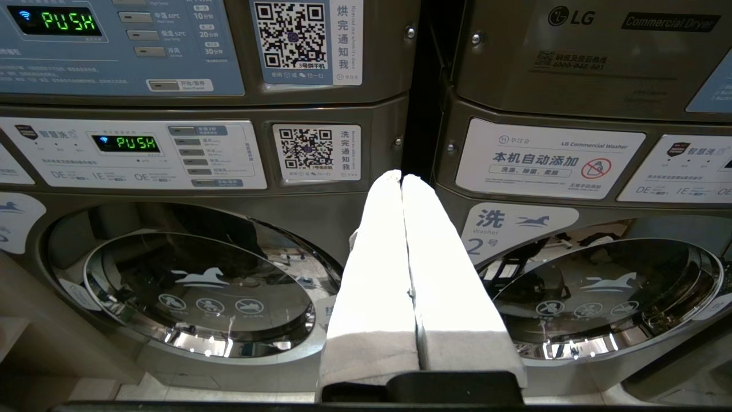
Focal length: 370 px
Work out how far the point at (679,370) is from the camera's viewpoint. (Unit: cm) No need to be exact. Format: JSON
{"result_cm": 98}
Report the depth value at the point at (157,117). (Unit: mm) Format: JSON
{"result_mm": 398}
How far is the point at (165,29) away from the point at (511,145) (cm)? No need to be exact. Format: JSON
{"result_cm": 37}
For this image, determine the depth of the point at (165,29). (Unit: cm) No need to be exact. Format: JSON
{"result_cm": 33}
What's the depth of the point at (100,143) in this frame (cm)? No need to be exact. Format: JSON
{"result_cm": 42}
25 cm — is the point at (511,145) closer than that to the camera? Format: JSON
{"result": false}
